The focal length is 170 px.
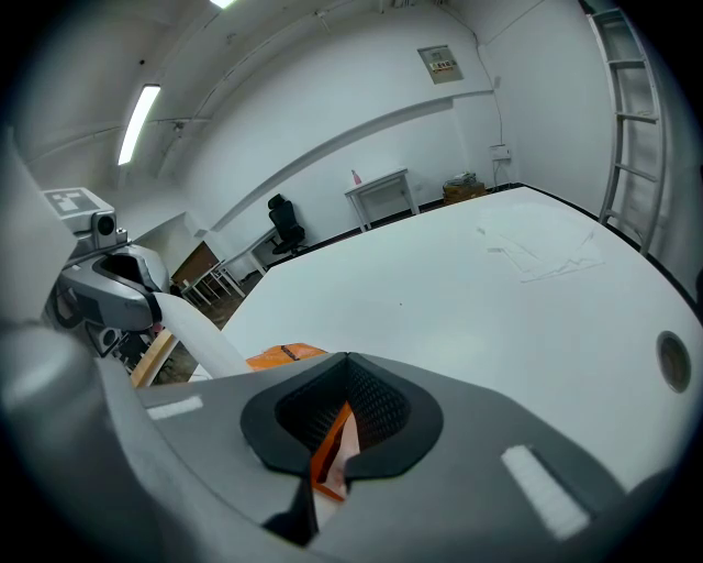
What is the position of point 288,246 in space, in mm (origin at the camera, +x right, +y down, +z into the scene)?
(-934, -416, 2289)

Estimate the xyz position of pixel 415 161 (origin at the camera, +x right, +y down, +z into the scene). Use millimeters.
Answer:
(812, -1472, 1803)

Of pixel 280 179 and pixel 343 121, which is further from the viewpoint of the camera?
pixel 280 179

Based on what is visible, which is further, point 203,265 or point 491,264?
point 203,265

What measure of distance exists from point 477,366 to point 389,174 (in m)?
1.86

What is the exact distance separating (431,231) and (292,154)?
236.3cm

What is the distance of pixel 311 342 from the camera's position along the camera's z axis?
221mm

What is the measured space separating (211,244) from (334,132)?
3.23 meters

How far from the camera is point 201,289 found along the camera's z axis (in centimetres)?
349.7

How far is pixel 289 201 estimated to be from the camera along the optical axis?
228.9 centimetres

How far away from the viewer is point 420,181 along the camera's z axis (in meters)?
1.96

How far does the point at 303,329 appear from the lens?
252 millimetres

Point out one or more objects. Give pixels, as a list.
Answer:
- orange tissue box (281, 354)

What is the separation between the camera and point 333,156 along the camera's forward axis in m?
1.90

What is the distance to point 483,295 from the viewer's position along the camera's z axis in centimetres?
15.4

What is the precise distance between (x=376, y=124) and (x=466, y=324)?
2389 mm

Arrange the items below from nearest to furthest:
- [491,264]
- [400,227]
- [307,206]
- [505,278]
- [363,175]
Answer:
[505,278]
[491,264]
[400,227]
[363,175]
[307,206]

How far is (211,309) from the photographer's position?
2968mm
